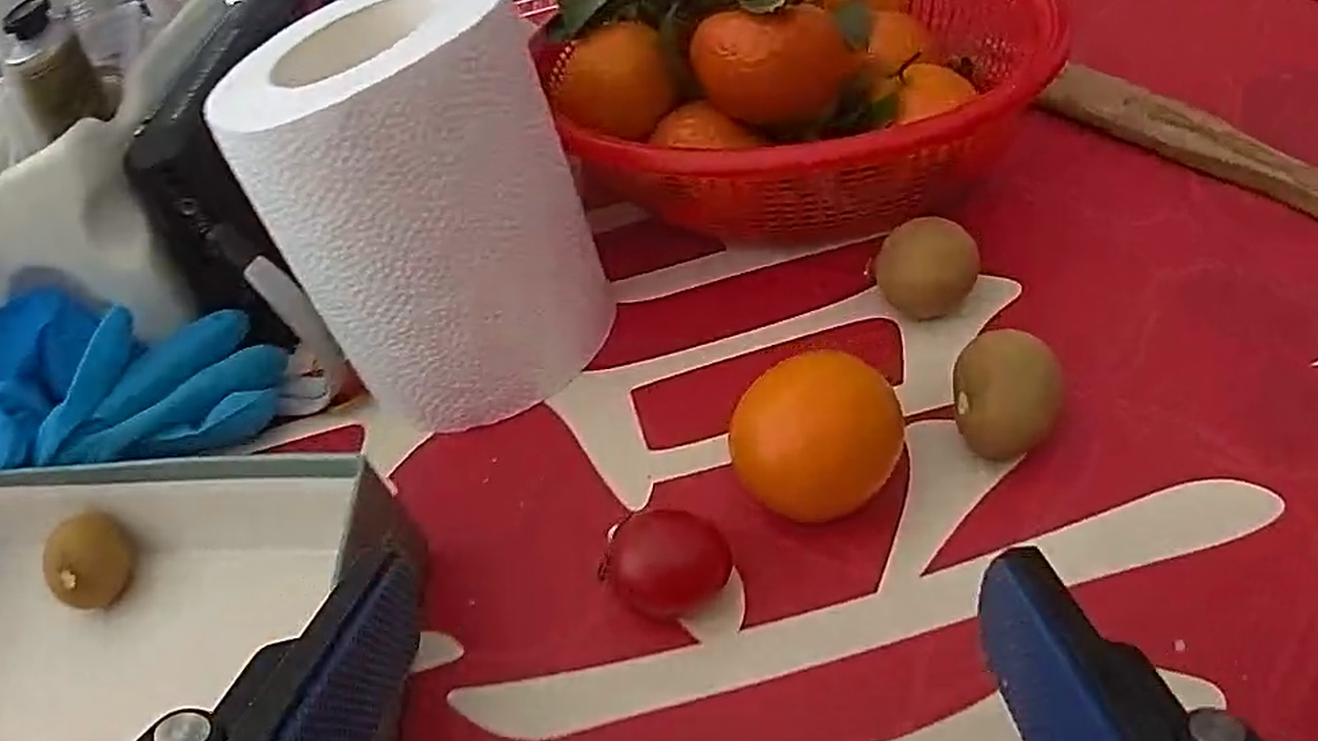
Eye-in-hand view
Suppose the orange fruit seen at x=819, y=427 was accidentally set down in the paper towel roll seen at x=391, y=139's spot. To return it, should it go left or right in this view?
right
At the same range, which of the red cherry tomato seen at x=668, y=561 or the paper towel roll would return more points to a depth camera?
the paper towel roll
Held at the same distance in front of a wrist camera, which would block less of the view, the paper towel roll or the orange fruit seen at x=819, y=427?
the orange fruit
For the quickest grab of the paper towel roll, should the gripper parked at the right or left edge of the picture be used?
left
